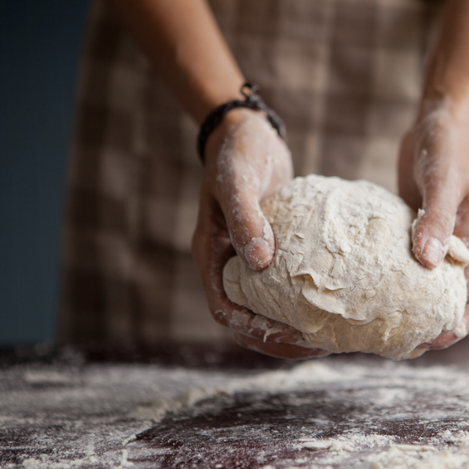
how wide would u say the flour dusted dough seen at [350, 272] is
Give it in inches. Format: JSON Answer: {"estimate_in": 6.7}
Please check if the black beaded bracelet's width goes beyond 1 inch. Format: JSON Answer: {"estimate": true}
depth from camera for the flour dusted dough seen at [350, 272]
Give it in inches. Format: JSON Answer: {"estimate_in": 25.5}
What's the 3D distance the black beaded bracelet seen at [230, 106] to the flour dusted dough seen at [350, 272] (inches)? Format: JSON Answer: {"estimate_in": 7.5}
